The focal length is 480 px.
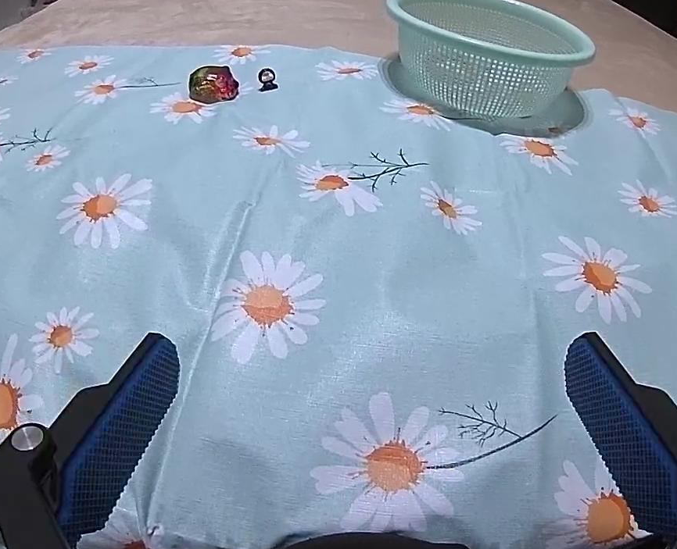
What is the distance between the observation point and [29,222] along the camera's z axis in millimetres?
262

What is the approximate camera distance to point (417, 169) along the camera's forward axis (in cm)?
32.0

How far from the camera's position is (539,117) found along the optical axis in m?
0.40

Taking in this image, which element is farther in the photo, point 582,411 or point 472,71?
point 472,71

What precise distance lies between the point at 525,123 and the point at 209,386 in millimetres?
346

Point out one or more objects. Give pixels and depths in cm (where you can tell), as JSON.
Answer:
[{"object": "beige bed", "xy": [246, 7], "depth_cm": 63.1}, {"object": "daisy-print cloth", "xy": [371, 241], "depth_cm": 26.4}, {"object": "mint green mesh basket", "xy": [488, 59]}]

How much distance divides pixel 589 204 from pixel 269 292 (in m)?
0.23

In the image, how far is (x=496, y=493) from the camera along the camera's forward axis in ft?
0.59

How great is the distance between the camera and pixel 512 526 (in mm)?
172

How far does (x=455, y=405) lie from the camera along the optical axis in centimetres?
20.3

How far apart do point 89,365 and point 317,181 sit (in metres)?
0.18

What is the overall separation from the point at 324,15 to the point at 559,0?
0.67 metres

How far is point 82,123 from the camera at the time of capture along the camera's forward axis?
35.4 centimetres

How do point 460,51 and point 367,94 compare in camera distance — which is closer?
point 460,51

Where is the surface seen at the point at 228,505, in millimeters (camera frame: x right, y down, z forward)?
(-45, 96, 178)

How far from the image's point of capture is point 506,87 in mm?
361

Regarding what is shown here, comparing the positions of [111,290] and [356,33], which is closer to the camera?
[111,290]

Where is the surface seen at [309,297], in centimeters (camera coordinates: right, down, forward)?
(-1.5, 1.1, 23.9)
